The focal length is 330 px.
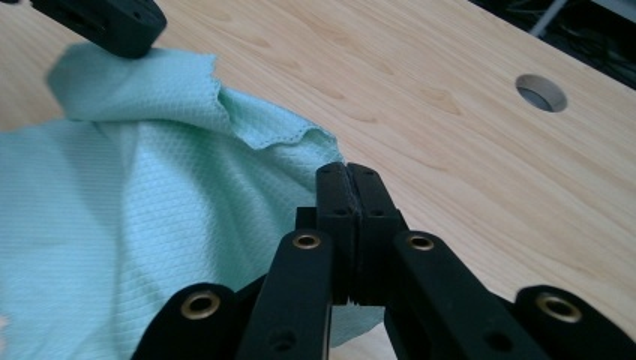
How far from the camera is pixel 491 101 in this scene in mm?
289

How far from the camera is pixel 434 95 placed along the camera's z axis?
11.13 inches

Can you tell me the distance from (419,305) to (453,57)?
314mm

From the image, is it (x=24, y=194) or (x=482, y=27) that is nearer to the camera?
(x=24, y=194)

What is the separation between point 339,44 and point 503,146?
16.7cm

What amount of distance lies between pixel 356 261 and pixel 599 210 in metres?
0.259

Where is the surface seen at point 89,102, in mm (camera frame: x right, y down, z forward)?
(-99, -33, 140)

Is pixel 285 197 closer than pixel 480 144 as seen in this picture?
Yes

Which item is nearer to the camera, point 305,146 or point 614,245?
point 305,146

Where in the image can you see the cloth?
(135, 195)

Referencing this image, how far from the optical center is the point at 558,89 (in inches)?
12.30

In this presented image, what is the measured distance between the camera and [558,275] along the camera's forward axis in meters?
0.208

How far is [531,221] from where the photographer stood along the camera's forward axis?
22.7 centimetres

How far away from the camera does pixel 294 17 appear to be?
31.4 cm

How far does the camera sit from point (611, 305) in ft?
0.664

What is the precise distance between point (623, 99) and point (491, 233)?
0.778 ft

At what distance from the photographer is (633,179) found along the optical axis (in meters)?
0.263

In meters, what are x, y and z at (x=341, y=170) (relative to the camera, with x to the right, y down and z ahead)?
(0.007, -0.003, 0.095)
